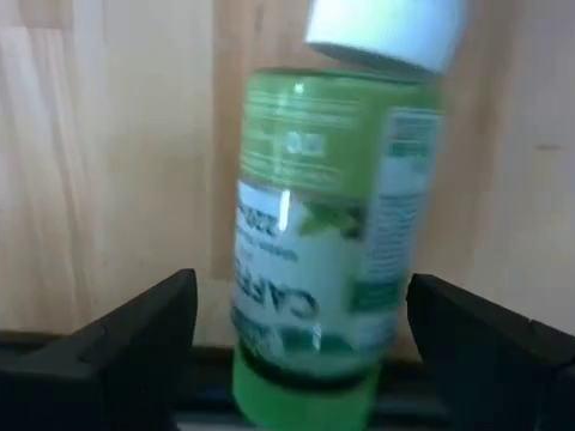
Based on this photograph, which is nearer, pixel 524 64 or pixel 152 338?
pixel 152 338

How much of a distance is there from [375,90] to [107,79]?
0.288 feet

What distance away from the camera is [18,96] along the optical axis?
4.73 inches

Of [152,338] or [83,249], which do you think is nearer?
[152,338]

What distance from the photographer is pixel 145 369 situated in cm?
7.2

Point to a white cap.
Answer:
(386,30)

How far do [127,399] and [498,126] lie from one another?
13.1 centimetres

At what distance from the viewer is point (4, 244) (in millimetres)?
136

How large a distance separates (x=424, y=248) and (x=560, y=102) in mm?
63

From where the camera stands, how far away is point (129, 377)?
0.07 m

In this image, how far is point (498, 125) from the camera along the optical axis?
13.0 centimetres

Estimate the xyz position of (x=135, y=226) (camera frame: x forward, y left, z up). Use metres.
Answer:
(0.135, 0.054, -0.004)

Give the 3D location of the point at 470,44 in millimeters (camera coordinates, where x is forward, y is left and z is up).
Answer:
(122, -56, 52)

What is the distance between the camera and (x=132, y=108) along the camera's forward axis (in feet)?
0.41

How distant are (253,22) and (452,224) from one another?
0.312ft

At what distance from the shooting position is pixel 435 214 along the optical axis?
5.47 inches

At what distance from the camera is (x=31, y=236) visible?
13.5 centimetres
